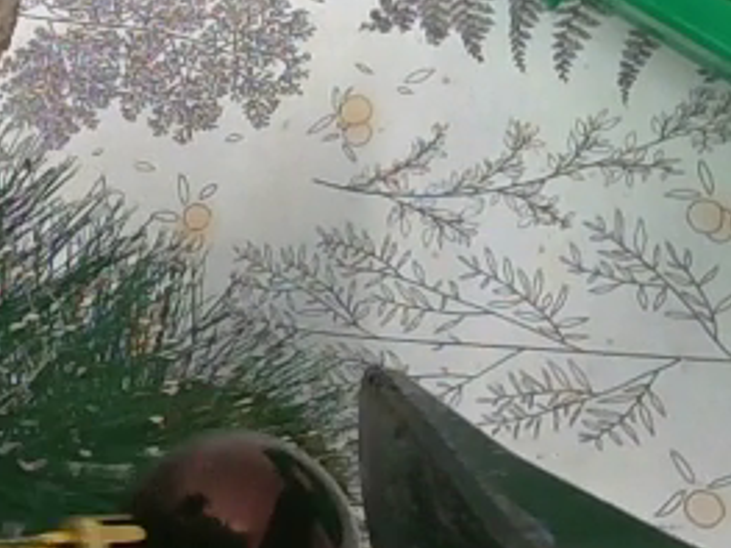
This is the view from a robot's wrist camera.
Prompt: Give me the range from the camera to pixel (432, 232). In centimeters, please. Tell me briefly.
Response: 33.0 cm, roughly.

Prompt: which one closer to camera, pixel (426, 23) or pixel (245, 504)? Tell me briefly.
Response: Pixel (245, 504) is the nearer one.

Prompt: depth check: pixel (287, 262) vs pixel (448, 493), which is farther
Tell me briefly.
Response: That would be pixel (287, 262).

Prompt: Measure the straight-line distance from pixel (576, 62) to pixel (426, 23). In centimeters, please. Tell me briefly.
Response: My estimate is 4.7 cm.

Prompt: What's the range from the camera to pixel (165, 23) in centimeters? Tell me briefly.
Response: About 37.1 cm from the camera.

